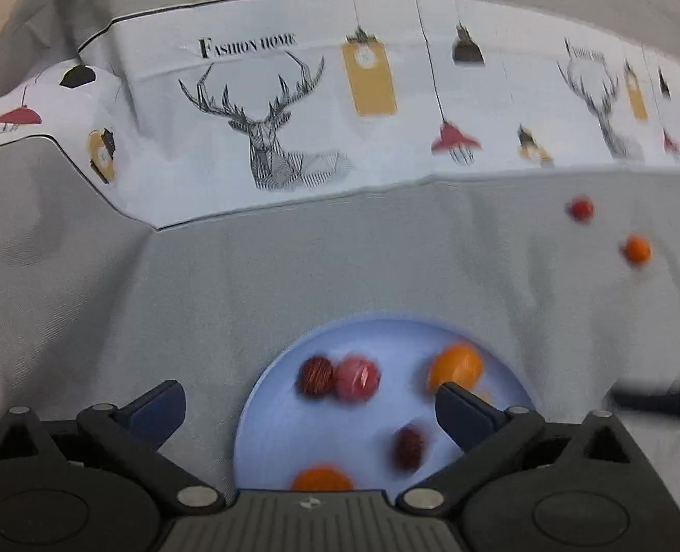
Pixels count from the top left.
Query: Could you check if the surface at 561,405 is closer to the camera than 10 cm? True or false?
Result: False
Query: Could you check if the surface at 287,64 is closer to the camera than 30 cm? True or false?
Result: False
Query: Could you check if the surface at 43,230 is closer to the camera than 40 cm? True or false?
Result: True
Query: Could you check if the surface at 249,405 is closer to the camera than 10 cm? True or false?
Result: False
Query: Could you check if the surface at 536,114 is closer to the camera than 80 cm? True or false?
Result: True
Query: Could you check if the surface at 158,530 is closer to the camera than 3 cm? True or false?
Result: False
